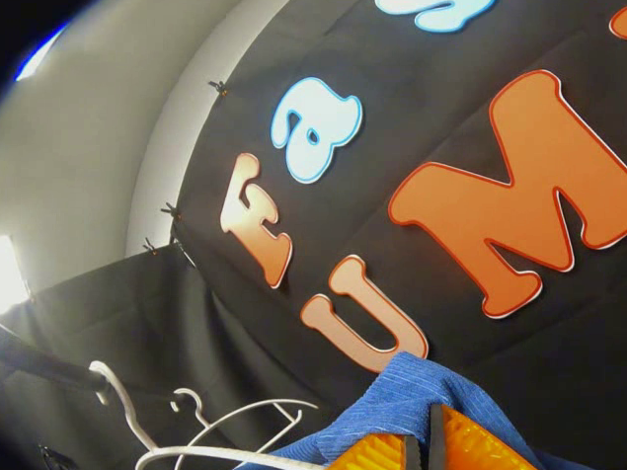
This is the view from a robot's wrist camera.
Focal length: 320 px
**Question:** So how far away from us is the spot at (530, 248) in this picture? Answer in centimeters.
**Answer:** 40.1

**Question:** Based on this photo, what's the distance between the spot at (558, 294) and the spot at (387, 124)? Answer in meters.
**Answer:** 0.444

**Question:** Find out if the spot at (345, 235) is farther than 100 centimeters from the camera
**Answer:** nope

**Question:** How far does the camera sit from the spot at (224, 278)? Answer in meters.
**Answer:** 0.898

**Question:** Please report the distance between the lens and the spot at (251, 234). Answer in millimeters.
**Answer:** 803

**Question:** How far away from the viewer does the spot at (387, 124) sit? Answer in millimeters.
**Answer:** 525

